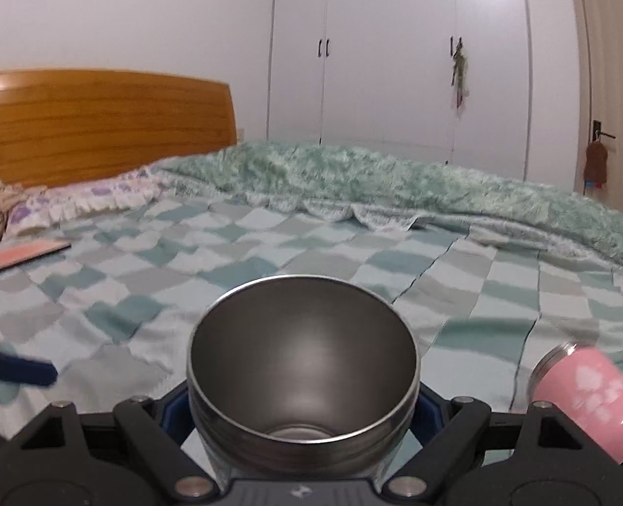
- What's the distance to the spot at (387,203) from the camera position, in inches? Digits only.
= 37.5
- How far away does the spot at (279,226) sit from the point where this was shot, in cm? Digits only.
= 83.8
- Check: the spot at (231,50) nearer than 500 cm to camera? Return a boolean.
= true
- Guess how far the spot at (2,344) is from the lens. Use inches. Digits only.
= 11.0
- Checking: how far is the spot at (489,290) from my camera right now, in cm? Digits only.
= 52.6
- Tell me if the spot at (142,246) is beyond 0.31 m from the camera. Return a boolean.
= true
